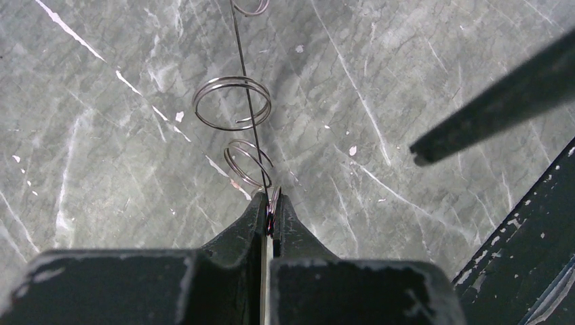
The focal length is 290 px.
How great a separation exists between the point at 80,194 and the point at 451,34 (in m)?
0.332

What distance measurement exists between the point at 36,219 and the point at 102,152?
2.80 inches

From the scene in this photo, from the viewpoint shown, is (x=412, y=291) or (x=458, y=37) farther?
(x=458, y=37)

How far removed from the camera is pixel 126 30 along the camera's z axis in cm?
23.4

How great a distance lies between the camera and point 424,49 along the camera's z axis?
24.7cm

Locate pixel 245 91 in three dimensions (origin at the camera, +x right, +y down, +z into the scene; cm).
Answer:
(-3.4, -5.9, 23.7)

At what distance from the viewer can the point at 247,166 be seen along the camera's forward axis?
0.769 ft

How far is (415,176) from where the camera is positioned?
241mm

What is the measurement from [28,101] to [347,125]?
0.832ft

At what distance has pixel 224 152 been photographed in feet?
0.767

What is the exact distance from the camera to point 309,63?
24.1 cm

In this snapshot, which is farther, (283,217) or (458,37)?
(458,37)

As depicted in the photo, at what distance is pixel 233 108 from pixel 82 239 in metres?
0.156

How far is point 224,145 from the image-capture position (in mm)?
234

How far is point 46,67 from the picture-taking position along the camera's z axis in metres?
0.229

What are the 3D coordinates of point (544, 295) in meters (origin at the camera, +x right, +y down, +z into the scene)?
(0.213, 0.109, 0.240)

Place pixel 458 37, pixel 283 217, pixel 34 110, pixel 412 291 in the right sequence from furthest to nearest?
pixel 458 37, pixel 34 110, pixel 283 217, pixel 412 291
